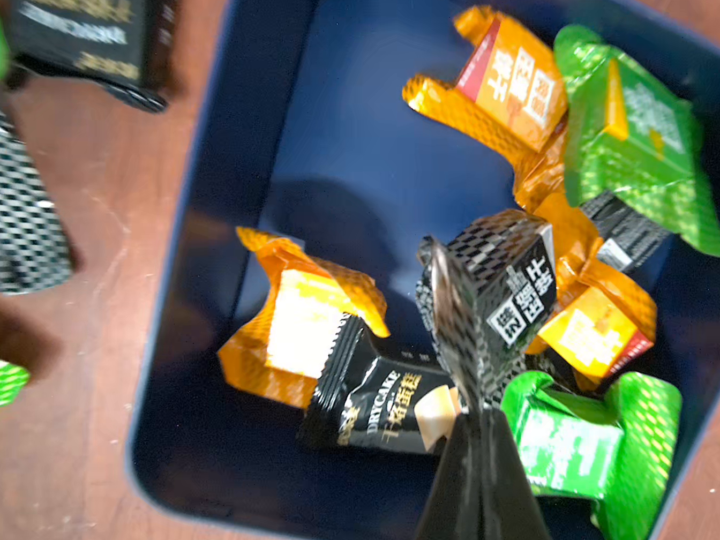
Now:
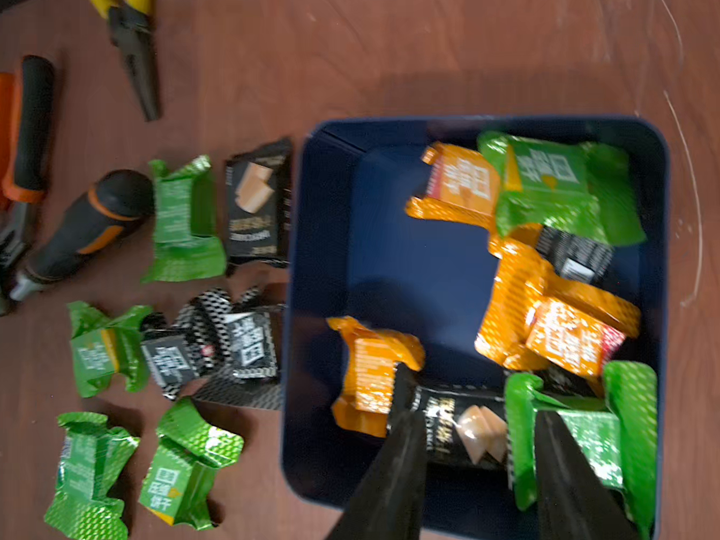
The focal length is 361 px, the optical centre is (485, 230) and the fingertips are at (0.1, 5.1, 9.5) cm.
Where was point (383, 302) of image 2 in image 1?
[326, 213]
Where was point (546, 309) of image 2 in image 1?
[582, 299]
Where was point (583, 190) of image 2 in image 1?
[685, 167]
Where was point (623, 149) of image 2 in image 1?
[704, 119]
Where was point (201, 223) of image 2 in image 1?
out of view
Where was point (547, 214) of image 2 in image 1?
[627, 180]
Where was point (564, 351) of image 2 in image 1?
[579, 347]
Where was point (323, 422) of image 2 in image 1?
[203, 375]
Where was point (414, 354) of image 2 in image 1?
[378, 309]
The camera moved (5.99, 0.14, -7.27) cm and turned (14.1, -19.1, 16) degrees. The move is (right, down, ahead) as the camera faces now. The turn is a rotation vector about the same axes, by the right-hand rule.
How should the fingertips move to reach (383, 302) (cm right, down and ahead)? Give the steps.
In image 1: (326, 213)
Lens distortion: small
With the camera's turn undone = (326, 213) rotated by (-14.1, 19.1, -16) degrees = (465, 327)
Disparity in x = 465 − 383 = 82 px
Pixels from centre = 465 − 485 = -20 px
Depth = (focal length × move right − pixels from centre × move ahead) / disparity = (361 × 5.99 − (-20) × (-7.27)) / 82 = (2162.39 − 145.4) / 82 = 2016.99 / 82 = 24.6 cm
Right of the camera ≈ -6.9 cm
Down from the camera ≈ 4.5 cm
Offset = (right, down, depth) − fingertips = (-6.9, 4.5, 24.6) − (0.1, 5.1, 9.5) = (-7.0, -0.6, 15.1) cm
Between the fingers? no
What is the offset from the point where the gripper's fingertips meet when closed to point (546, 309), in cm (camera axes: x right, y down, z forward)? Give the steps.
In image 1: (582, 299)
Lens distortion: small
With the camera's turn undone = (582, 299) rotated by (-14.1, 19.1, -16) degrees = (780, 361)
Disparity in x = 780 − 546 = 234 px
Pixels from centre = 780 − 485 = 295 px
Depth = (focal length × move right − pixels from centre × move ahead) / disparity = (361 × 5.99 − 295 × (-7.27)) / 234 = (2162.39 − (-2144.65)) / 234 = 4307.04 / 234 = 18.4 cm
Right of the camera ≈ 3.1 cm
Down from the camera ≈ 3.8 cm
Offset = (right, down, depth) − fingertips = (3.1, 3.8, 18.4) − (0.1, 5.1, 9.5) = (3.0, -1.3, 8.9) cm
Between the fingers? no
